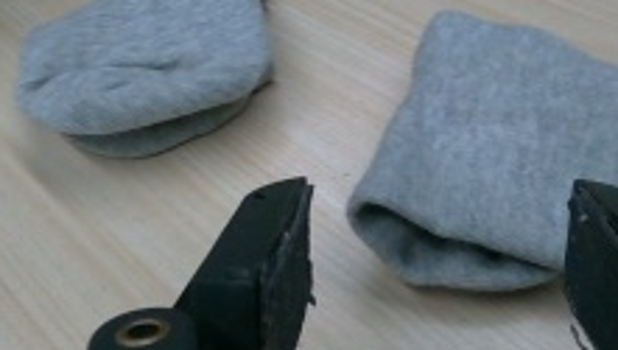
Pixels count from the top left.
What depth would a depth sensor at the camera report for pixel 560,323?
138 mm
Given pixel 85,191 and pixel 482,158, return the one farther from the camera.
Pixel 85,191
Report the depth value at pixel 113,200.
184 mm
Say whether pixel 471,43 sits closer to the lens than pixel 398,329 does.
No
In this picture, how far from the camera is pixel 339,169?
179 mm
